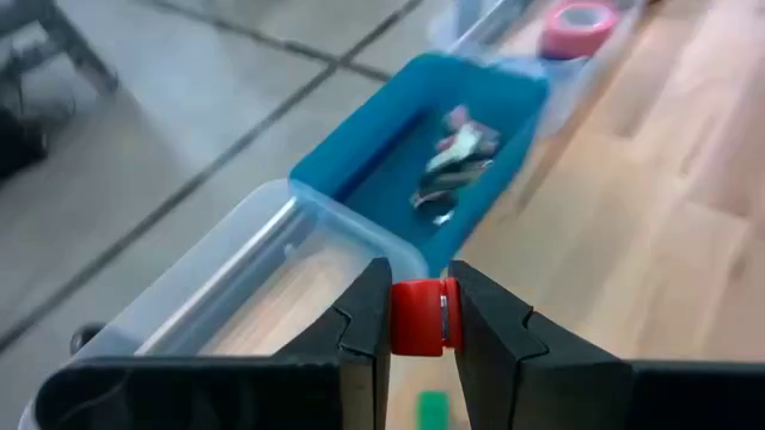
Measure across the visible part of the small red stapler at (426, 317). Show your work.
Physical span ≈ 1.8 cm
Edges: (426, 280), (426, 356)
Span in pixels = 356 − 280 = 76 px
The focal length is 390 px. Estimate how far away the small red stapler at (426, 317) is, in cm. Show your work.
Distance from the camera = focal length × physical span / span in pixels = 390 × 1.8 / 76 = 9.2 cm
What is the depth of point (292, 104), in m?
1.979
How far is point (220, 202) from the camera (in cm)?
162.6
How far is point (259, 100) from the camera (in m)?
2.052
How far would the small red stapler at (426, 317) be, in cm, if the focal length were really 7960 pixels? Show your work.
Distance from the camera = focal length × physical span / span in pixels = 7960 × 1.8 / 76 = 188.5 cm
